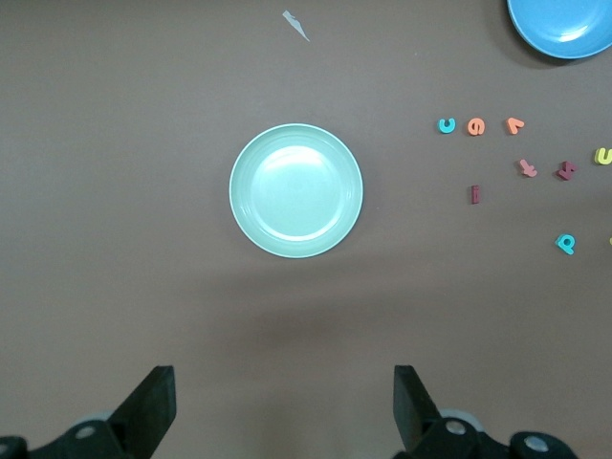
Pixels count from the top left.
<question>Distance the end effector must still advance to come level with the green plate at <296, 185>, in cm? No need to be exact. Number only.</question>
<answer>41</answer>
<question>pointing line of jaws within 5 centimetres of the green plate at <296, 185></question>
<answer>no</answer>
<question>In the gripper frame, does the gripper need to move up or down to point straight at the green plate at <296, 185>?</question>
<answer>up</answer>
